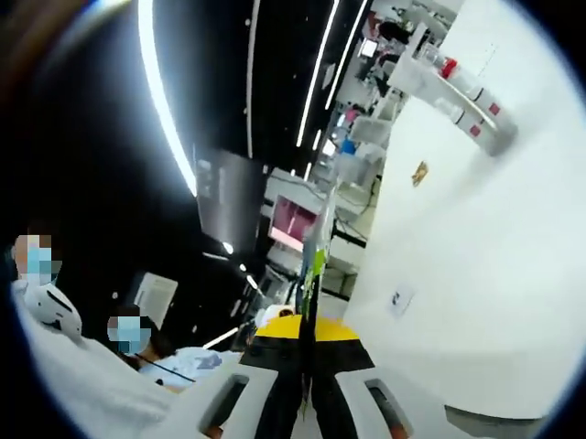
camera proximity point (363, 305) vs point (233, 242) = point (363, 305)
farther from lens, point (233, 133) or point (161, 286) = point (233, 133)
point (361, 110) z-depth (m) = 4.39
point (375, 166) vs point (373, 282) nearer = point (373, 282)
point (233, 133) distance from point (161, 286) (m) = 2.59
